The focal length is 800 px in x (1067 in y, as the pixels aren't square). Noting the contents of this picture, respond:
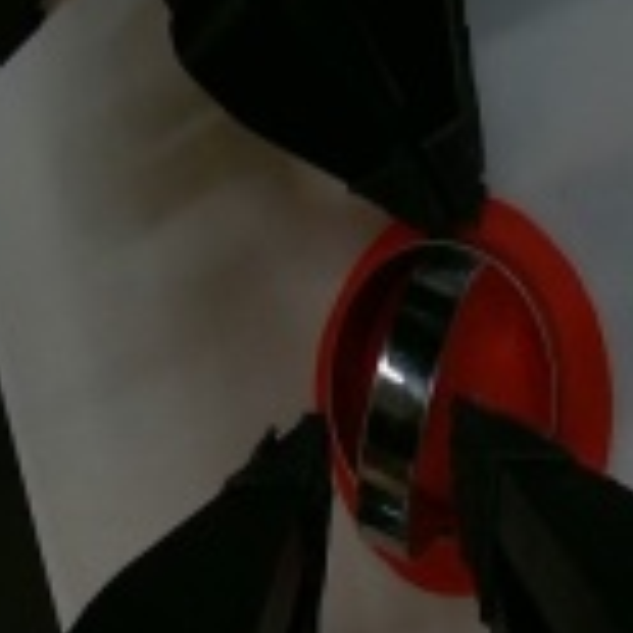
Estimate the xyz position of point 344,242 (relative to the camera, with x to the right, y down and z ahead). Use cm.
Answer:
(0.8, -1.6, 23.6)

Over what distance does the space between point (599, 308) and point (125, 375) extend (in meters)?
0.15

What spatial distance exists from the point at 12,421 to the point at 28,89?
85mm

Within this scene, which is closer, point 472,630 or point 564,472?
point 564,472

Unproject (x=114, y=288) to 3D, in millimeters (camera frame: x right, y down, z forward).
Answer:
(-65, -7, 264)

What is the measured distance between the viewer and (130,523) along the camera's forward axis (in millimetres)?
267

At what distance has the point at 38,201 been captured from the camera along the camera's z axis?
27.2cm

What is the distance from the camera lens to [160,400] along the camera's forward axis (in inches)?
10.25

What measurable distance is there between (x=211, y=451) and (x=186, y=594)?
17.0cm

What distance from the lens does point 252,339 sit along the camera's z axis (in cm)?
24.8

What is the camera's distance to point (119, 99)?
0.849 ft

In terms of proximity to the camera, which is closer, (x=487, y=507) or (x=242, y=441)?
(x=487, y=507)

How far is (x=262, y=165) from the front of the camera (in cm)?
24.3

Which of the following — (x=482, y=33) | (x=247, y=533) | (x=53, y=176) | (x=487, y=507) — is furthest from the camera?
(x=53, y=176)

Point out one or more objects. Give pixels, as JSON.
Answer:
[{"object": "cutter", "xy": [405, 390]}]

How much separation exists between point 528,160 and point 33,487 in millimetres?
185

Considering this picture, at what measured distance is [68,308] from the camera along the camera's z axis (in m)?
0.27

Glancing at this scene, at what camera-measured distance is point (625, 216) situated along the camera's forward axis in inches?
8.23
